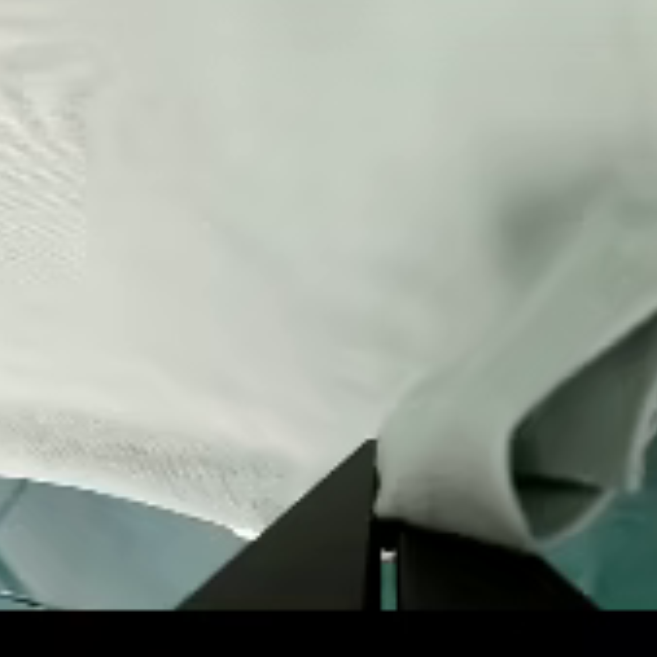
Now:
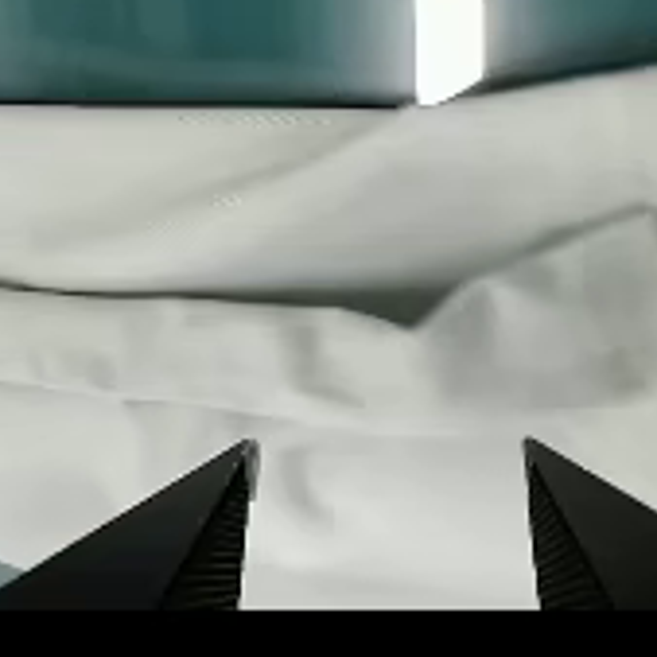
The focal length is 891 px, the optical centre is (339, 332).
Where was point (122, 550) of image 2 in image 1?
on the gripper
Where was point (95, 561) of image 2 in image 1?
on the gripper
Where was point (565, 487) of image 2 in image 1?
on the gripper
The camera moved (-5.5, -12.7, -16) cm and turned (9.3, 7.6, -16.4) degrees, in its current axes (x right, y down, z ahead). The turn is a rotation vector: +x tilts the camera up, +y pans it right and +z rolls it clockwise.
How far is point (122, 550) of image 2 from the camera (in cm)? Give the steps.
Same point in image 1: it moves with the camera, so can't triangulate
Depth by eye ≈ 11.8 cm
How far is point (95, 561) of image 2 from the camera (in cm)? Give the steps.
Same point in image 1: it moves with the camera, so can't triangulate
Depth by eye ≈ 11.5 cm
